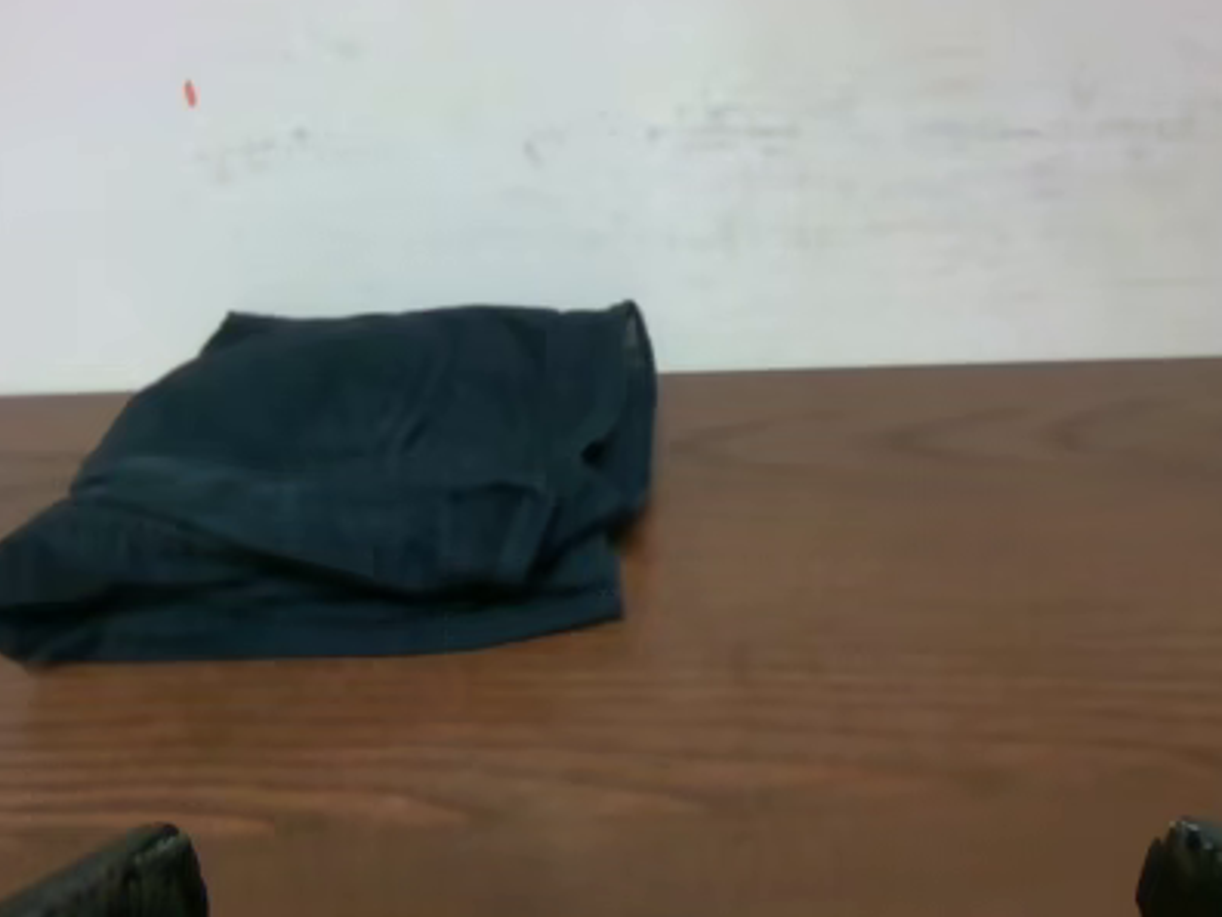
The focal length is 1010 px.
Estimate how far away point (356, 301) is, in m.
0.575
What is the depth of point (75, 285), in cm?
55.8
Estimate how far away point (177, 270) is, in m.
0.559
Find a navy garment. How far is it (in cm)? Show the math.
Position in the image: (365, 489)
Endpoints: (72, 489), (649, 474)
Apparent span = sqrt((649 - 72)^2 + (489 - 474)^2) = 577 px
Physical span: about 23.4 cm
Distance from the camera = focal length * physical span / apparent span = 1010 * 23.4 / 577 = 41.0 cm
